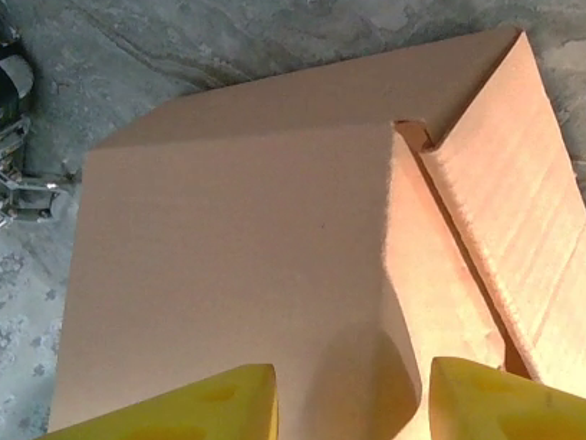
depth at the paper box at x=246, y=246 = 0.127m
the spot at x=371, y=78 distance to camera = 0.125m
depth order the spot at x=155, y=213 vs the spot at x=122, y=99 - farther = the spot at x=122, y=99
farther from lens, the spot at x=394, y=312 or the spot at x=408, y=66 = the spot at x=408, y=66
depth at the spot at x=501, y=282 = 0.108m
